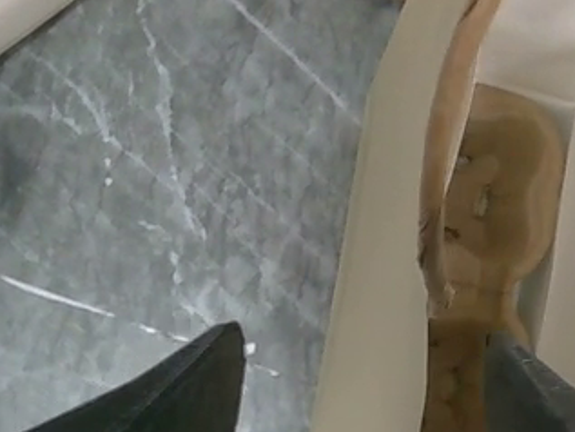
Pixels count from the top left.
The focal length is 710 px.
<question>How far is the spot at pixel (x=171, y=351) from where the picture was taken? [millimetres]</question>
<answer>Approximately 401 millimetres</answer>
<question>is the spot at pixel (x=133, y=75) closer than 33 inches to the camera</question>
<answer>Yes</answer>
